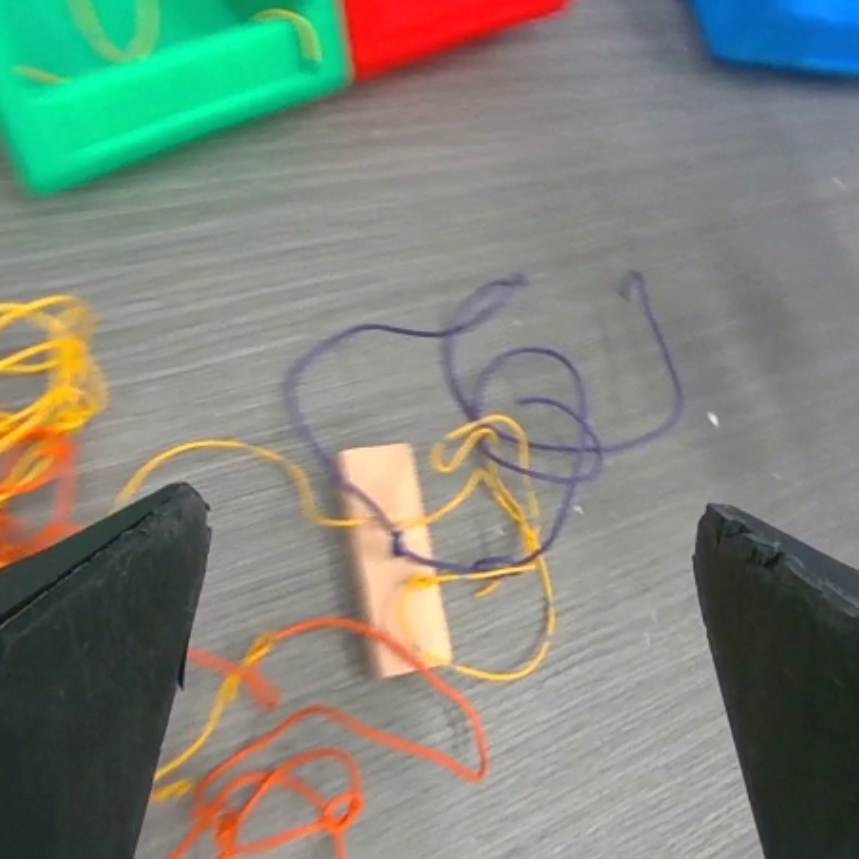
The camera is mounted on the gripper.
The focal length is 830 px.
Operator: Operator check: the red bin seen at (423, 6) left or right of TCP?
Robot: From what I can see, left.
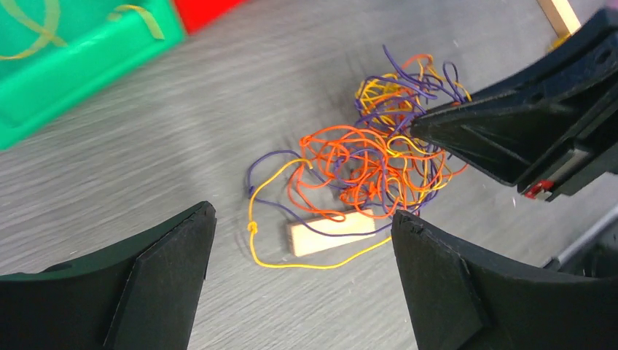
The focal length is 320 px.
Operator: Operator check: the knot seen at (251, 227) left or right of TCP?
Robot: From what I can see, left.
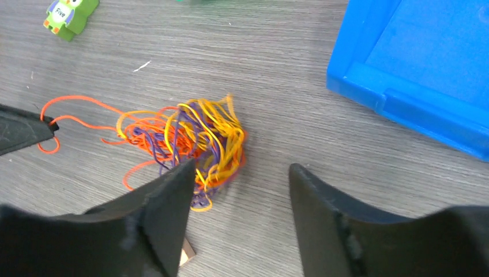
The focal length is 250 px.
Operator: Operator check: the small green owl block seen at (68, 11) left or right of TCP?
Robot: From what I can see, left.
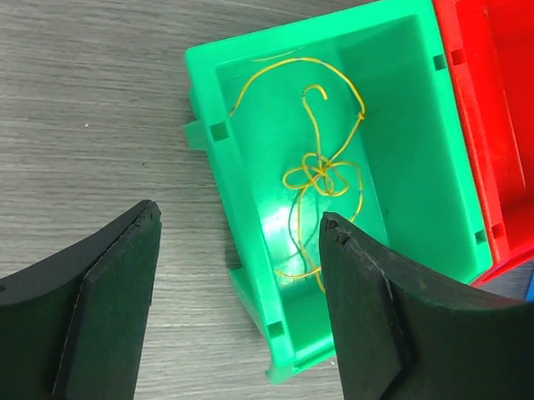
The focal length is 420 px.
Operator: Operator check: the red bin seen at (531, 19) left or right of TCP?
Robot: From what I can see, right.
